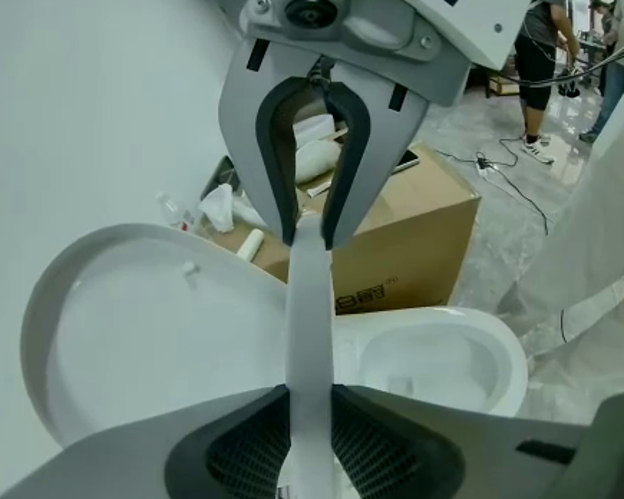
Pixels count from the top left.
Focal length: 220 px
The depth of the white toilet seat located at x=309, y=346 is 10.7 cm.
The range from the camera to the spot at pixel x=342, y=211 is 12.6 cm.
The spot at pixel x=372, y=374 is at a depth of 57.7 cm.
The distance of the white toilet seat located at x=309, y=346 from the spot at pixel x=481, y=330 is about 54.0 cm.
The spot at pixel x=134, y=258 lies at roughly 24.7 cm from the camera.
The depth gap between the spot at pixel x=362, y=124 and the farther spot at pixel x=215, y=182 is 66.3 cm.
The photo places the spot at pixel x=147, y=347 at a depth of 21.9 cm.
